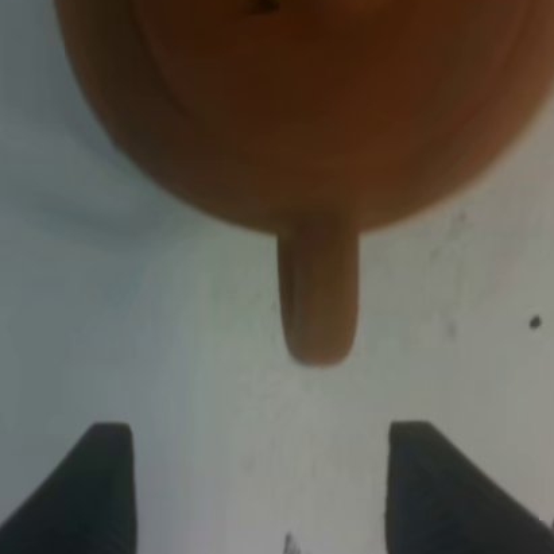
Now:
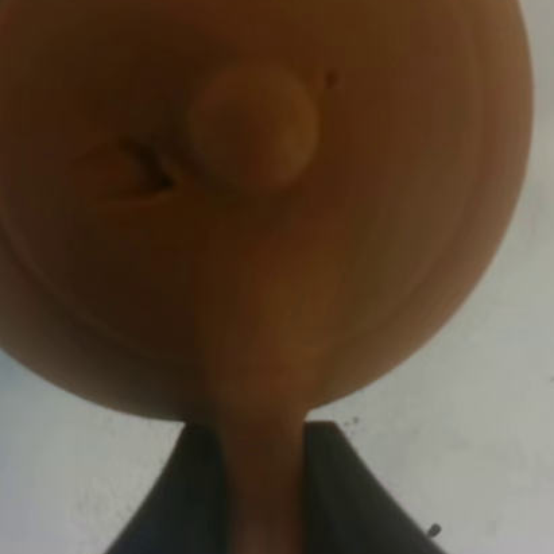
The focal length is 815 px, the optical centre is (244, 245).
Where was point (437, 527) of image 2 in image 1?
[538, 319]
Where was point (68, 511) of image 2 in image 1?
[207, 297]
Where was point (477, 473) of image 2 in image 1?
out of view
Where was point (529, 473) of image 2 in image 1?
out of view
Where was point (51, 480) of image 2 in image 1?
[193, 269]
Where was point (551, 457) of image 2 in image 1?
out of view
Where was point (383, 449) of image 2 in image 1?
[487, 248]
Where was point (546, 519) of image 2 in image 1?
out of view
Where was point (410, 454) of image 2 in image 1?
[513, 253]
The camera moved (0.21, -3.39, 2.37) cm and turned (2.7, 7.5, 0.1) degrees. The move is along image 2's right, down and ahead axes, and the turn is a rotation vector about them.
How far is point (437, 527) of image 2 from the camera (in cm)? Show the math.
Same point in image 1: (538, 319)
Lens distortion: small
Without the rotation = (538, 319) rotated by (-2.7, -7.5, -0.1) degrees = (424, 354)
Shift in y = 354 - 527 = -173 px
Pixels from centre = 354 - 245 = 109 px
Depth = (focal length × move down - pixels from centre × move ahead) / shift = (815 × (-3.39) - 109 × 2.37) / (-173) = (-2762.85 - 258.33) / (-173) = -3021.18 / (-173) = 17.5 cm
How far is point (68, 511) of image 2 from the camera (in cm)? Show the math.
Same point in image 1: (207, 297)
Lens distortion: small
Without the rotation = (207, 297) rotated by (-2.7, -7.5, -0.1) degrees = (99, 337)
Shift in y = 337 - 511 = -174 px
Pixels from centre = 337 - 245 = 92 px
Depth = (focal length × move down - pixels from centre × move ahead) / shift = (815 × (-3.39) - 92 × 2.37) / (-174) = (-2762.85 - 218.04) / (-174) = -2980.89 / (-174) = 17.1 cm
